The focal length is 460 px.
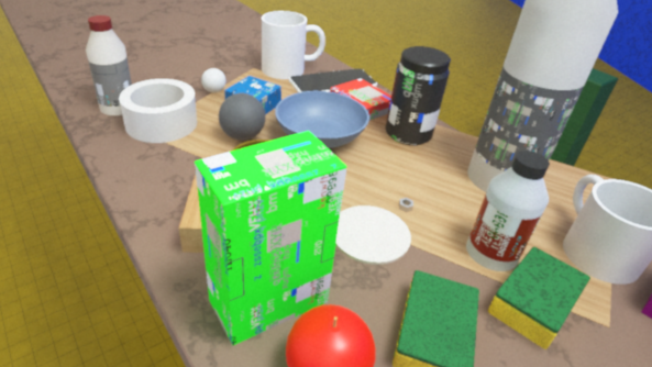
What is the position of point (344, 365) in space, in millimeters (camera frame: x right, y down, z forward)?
(13, 133, 341)

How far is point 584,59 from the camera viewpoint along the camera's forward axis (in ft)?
1.61

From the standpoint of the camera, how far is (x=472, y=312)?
0.42 metres

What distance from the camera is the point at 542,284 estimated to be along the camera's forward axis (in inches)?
17.92

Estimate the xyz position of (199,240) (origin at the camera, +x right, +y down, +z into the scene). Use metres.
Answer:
(-0.132, 0.059, 0.473)

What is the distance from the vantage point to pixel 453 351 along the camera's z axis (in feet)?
1.28

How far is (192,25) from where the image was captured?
100.4 cm

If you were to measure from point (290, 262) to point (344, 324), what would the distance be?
66 millimetres

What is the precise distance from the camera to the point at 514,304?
43.4cm

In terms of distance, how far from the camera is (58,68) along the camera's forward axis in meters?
0.79

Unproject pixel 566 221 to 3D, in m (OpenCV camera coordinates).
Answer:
(0.292, 0.046, 0.582)

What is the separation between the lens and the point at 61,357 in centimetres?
128.6

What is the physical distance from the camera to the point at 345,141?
630 mm

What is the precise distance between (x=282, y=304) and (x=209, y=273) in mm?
70
